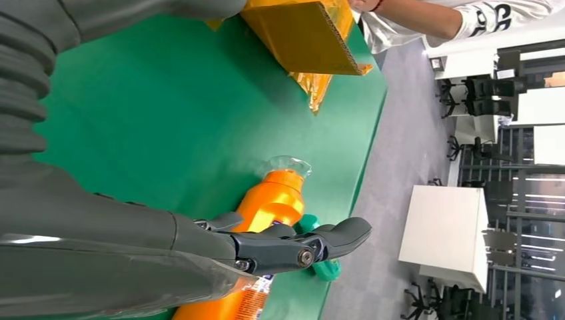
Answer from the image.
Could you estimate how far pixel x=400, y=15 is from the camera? approximately 85 centimeters
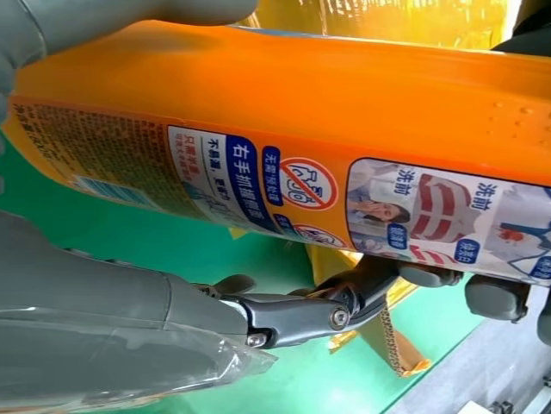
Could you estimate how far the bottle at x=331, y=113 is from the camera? approximately 9 centimeters
